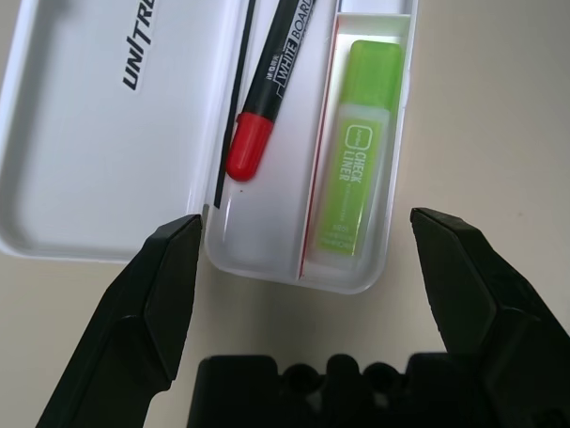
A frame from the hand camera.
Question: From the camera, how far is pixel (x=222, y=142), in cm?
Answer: about 18.5 centimetres

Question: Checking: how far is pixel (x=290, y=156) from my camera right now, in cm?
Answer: about 19.1 centimetres

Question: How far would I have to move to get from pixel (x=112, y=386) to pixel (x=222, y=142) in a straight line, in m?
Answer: about 0.133 metres

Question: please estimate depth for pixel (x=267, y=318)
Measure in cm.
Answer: about 18.8 centimetres

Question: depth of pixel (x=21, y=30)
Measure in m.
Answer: about 0.118 metres

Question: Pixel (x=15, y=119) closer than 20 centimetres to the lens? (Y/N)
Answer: Y

